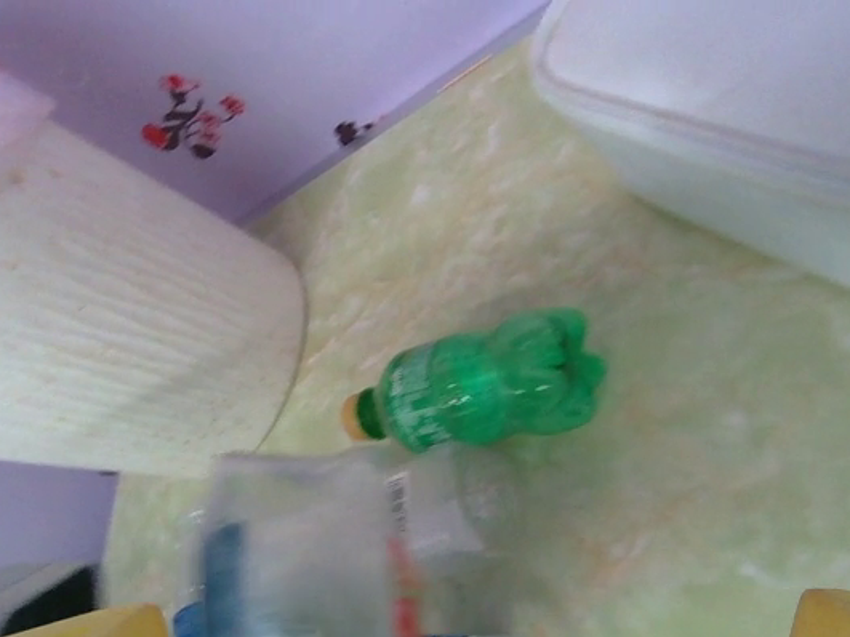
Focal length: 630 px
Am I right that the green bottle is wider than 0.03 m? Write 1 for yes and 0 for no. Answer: 1
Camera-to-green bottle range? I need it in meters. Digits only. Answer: 0.285
